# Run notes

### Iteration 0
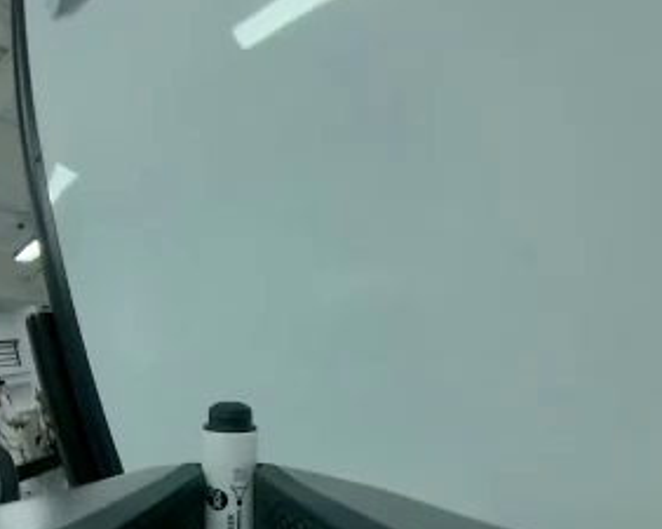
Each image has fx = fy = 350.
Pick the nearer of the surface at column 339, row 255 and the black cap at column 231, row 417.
The black cap at column 231, row 417

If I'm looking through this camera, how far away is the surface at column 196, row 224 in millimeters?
170 millimeters

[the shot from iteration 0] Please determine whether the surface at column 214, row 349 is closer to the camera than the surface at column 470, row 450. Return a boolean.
False


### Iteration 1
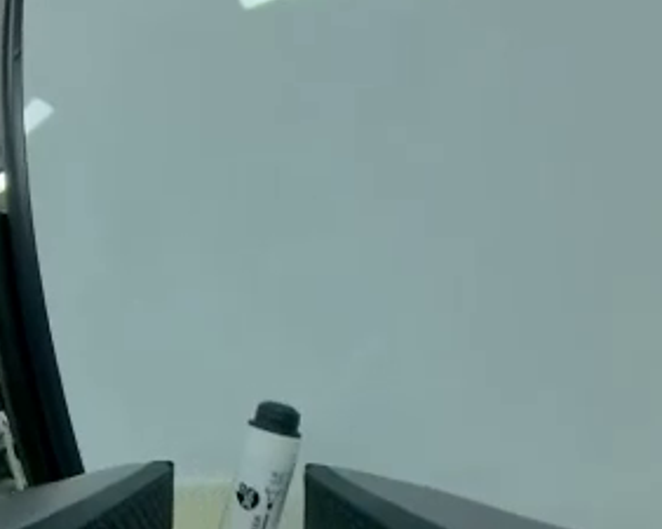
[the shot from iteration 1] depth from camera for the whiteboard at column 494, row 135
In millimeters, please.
151 millimeters

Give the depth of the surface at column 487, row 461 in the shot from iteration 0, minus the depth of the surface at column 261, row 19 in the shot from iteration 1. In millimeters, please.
-21 millimeters

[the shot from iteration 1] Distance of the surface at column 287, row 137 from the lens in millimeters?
153 millimeters

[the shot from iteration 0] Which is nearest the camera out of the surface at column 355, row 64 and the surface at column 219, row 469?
The surface at column 219, row 469

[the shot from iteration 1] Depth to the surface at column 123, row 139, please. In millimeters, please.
156 millimeters

